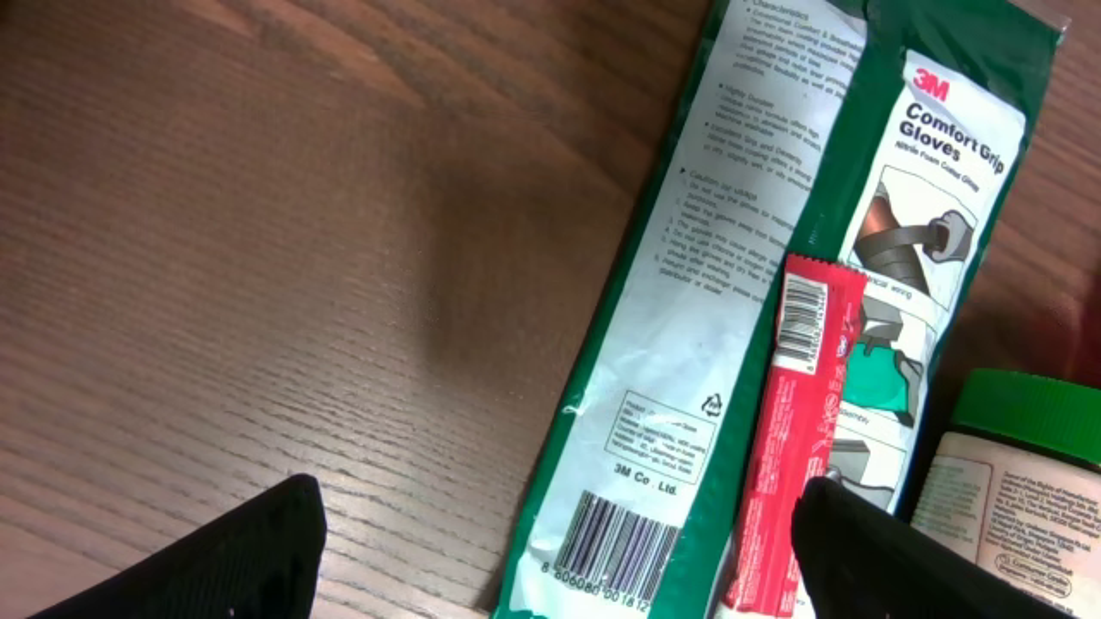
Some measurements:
the white barcode label @ column 804, row 293 grasp width - 1.5 cm
the white barcode label @ column 804, row 293 span - 3.1 cm
viewer distance to the white barcode label @ column 804, row 293 - 19.5 cm
